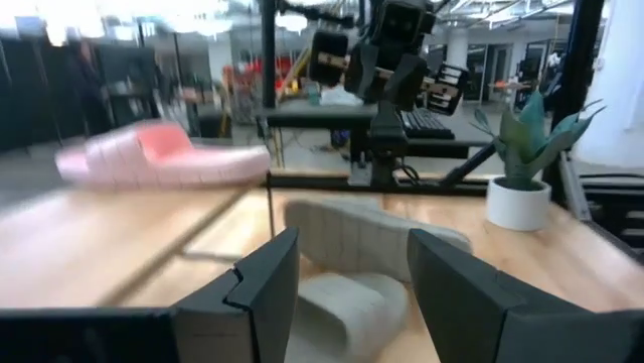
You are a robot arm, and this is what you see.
The surface at x=588, y=27 is how far from the flat grey slide at x=367, y=242? 60.8 centimeters.
Of the two, the surface at x=409, y=83 and the flat grey slide at x=367, y=242, which is closest to the camera? The surface at x=409, y=83.
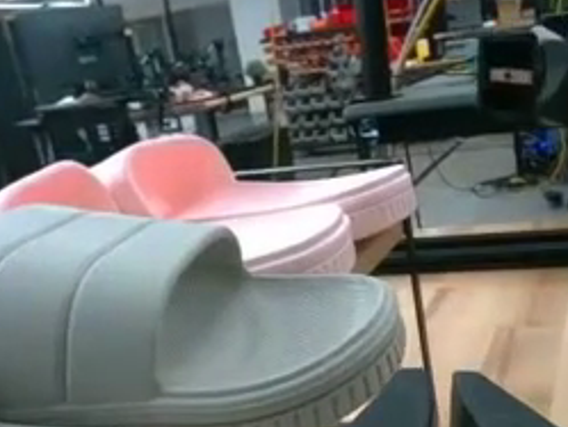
The grey slides at x=149, y=320 is how far from the surface at x=135, y=211? 20.9 centimeters.
Of the two, the grey slides at x=149, y=320 and the surface at x=69, y=131, which is closest to the camera? The grey slides at x=149, y=320.
